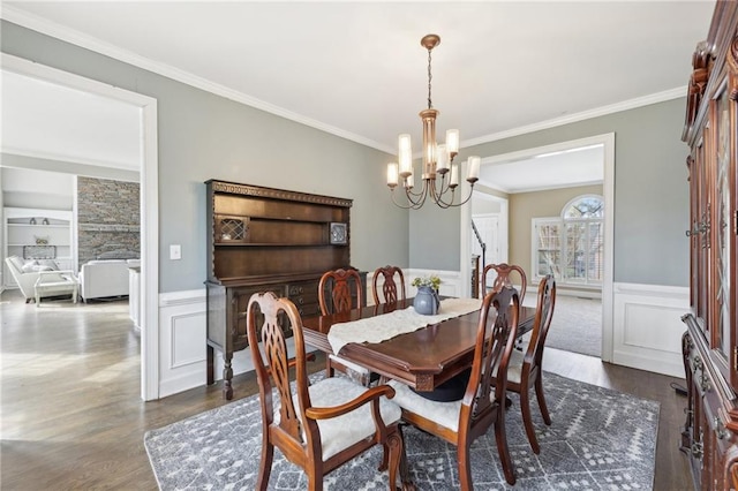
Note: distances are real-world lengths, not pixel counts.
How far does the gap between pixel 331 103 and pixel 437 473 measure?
10.4 ft

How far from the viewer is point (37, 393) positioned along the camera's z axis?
261 cm

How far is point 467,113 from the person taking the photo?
11.3 feet

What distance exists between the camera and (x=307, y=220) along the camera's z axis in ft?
11.9

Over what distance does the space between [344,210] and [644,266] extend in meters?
3.19

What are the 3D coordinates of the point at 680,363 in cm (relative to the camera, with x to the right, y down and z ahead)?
(291, 110, 298)

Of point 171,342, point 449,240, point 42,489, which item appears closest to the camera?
point 42,489

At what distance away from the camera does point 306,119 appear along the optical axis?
3592 mm

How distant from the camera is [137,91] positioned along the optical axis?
2490 millimetres

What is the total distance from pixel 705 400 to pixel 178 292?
333cm

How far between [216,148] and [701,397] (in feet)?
11.9

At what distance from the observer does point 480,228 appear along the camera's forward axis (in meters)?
8.79

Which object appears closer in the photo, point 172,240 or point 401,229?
point 172,240

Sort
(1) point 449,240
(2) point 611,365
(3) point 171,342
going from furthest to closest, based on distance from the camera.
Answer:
(1) point 449,240
(2) point 611,365
(3) point 171,342

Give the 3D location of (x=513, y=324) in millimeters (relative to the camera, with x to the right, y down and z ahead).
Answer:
(691, 377, 1524)

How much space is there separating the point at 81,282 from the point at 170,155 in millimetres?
5524

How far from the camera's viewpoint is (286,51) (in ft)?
7.75

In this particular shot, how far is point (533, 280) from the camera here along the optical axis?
817cm

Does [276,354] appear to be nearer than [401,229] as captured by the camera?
Yes

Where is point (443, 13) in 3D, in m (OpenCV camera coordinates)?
(0.45, -1.42, 1.94)

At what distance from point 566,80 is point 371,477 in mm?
3324

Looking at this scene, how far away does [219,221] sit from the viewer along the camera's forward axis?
2877mm

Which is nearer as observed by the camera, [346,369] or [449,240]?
[346,369]
